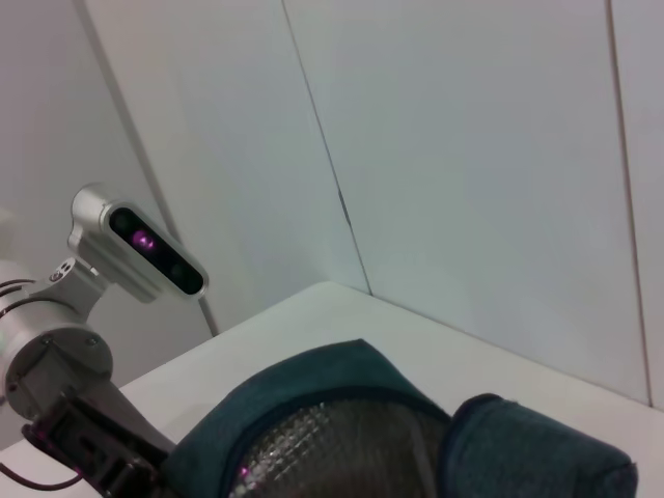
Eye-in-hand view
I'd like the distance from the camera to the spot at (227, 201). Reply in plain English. Looking through the camera, the spot at (227, 201) is about 1046 millimeters away.
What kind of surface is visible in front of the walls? A plain, flat white surface is visible in front of the walls.
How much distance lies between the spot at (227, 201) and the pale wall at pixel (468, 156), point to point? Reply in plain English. The Euclidean distance from the spot at (227, 201) to the pale wall at pixel (468, 156) measures 580 millimeters.
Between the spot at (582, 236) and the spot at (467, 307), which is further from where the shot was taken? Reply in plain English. Measured from the camera, the farther of the spot at (467, 307) and the spot at (582, 236) is the spot at (467, 307).
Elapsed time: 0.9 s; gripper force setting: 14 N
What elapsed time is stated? The stated elapsed time is 0.9 s.
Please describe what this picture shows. The picture shows a dark teal fabric item with a mesh section in the foreground, a silver camera device mounted on robotic hardware at the left, and a white surface bordered by pale panelled walls.
